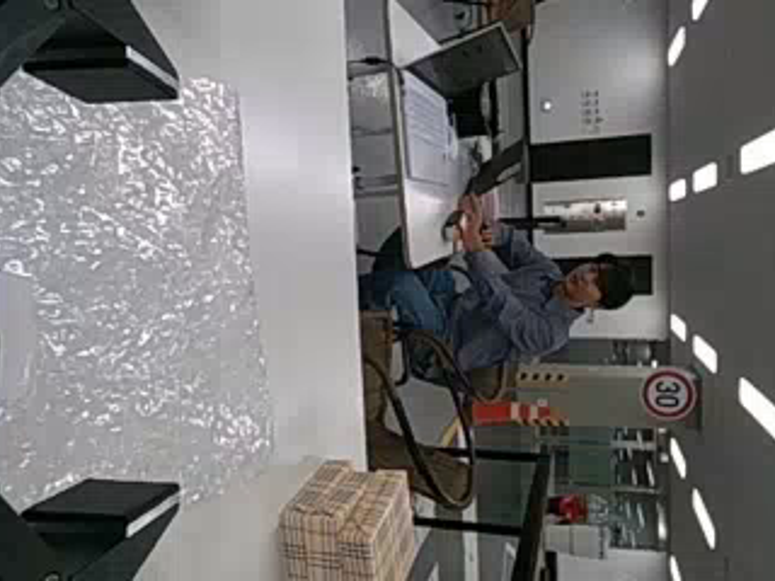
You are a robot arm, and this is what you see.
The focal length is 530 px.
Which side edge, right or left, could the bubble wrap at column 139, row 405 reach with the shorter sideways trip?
left
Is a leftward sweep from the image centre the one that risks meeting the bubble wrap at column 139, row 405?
yes
